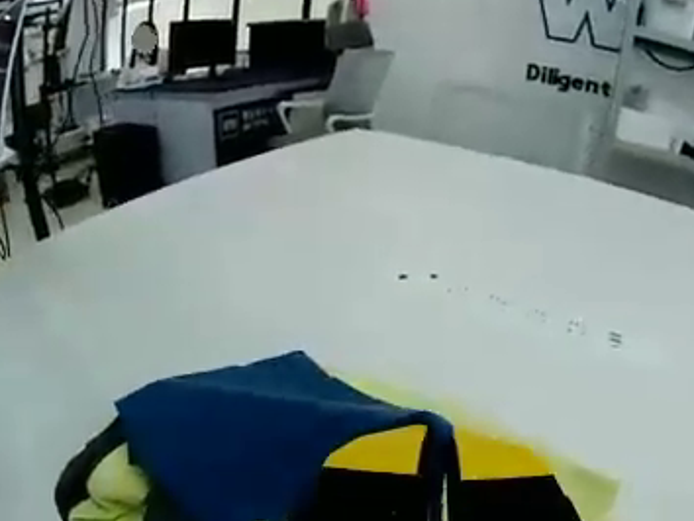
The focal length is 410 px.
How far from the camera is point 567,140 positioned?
913 millimetres

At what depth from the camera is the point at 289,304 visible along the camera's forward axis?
39.3 cm

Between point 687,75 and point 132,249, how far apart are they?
8.683ft

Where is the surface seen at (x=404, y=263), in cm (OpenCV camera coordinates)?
(6.5, 0.3, 46.1)

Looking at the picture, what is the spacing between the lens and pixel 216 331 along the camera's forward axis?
355 millimetres

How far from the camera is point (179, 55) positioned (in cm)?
246.8

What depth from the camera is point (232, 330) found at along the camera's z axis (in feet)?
1.18

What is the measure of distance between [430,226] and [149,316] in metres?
0.37

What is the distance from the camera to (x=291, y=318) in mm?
375

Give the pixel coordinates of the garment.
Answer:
(251,467)

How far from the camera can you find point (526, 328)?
0.36 m

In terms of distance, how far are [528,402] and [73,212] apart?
10.224 ft

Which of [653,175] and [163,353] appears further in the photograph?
[653,175]

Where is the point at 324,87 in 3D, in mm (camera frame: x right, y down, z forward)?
(-169, -1058, 2398)

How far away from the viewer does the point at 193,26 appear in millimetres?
2442

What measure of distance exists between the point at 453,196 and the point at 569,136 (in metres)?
0.51

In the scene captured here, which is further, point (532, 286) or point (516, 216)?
point (516, 216)

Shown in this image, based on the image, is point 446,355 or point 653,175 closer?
point 446,355
